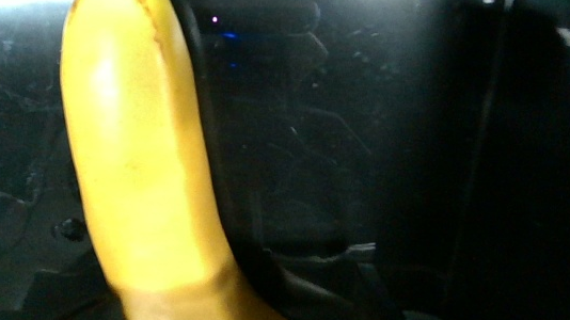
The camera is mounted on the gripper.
Lining up with the banana seen at (147, 191) — what's the left/right and up/down move for the gripper? Use a full sentence. The planar move that aligns the end effector with the banana seen at (147, 191) is 0.021 m to the left and 0.050 m up.
